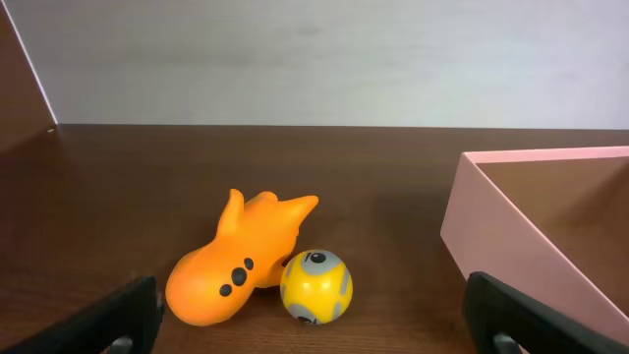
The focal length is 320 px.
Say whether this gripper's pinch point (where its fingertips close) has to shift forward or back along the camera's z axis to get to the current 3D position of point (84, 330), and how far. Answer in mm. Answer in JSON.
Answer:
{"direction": "back", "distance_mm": 30}

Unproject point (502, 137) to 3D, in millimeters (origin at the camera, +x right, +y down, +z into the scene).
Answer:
(335, -73, 570)

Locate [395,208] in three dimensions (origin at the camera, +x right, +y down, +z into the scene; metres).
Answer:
(0.098, 0.038, 0.394)

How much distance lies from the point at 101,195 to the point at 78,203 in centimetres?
2.7

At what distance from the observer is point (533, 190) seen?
32.0 centimetres

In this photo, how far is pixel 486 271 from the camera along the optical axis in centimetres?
26.9

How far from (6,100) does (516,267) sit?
781 mm

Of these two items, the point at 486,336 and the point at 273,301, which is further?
the point at 273,301

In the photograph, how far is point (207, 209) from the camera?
39.4 cm

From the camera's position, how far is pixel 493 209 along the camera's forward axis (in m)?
0.257

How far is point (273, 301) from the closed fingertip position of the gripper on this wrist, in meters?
0.204

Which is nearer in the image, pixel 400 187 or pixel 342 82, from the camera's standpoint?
pixel 400 187

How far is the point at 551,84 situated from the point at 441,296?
0.492 metres

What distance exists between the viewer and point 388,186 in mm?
438

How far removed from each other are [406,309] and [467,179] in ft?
0.422

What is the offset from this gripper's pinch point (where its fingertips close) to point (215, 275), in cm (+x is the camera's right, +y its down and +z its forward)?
(-7.4, 3.9, 14.2)

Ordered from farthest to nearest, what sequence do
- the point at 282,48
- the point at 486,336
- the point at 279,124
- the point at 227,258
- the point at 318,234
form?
the point at 279,124 > the point at 282,48 > the point at 318,234 > the point at 227,258 > the point at 486,336

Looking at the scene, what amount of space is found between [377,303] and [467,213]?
11.7cm

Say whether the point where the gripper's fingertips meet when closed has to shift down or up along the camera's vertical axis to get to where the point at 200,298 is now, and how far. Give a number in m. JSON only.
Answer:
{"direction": "down", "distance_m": 0.054}

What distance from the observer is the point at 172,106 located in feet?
2.009

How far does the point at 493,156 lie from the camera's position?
0.296 m

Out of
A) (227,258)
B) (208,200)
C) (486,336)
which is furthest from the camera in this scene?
(208,200)

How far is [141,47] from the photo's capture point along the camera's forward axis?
55.8 cm

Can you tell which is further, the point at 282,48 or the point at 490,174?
the point at 282,48

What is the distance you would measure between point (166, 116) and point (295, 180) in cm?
33.8

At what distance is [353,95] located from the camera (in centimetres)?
58.8

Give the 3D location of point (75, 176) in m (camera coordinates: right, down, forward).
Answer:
(-0.355, -0.002, 0.465)
